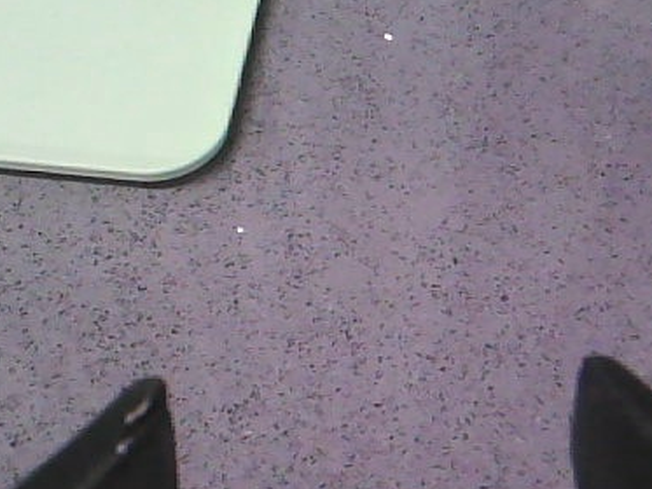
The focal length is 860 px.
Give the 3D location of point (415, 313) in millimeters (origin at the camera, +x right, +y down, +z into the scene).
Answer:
(37, 29, 357)

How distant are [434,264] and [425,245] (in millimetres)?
11

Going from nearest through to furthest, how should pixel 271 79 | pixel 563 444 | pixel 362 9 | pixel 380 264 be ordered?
pixel 563 444, pixel 380 264, pixel 271 79, pixel 362 9

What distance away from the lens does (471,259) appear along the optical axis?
37.2cm

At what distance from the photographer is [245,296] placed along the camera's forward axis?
14.23 inches

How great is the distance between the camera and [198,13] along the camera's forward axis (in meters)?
0.454

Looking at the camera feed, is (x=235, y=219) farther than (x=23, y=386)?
Yes

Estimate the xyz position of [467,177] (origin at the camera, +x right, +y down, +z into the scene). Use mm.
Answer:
(66, -31, 397)

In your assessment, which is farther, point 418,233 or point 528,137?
point 528,137

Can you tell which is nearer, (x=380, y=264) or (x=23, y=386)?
(x=23, y=386)

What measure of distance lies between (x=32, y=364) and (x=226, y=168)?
0.118 m

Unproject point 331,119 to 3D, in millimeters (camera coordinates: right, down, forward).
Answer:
(3, -61, 416)

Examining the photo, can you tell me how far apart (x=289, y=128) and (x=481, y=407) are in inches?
6.39

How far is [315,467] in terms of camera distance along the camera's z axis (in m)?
0.321

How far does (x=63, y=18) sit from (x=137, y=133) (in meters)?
0.092

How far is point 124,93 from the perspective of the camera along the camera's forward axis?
0.421m

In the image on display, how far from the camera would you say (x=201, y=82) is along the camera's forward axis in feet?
1.393

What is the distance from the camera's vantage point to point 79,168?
387mm

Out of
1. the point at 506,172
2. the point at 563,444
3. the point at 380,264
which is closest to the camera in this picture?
the point at 563,444

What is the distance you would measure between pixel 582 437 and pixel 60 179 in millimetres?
327

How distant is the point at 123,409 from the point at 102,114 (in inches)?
12.96

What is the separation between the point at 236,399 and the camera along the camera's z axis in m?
0.336

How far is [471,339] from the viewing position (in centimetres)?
35.1
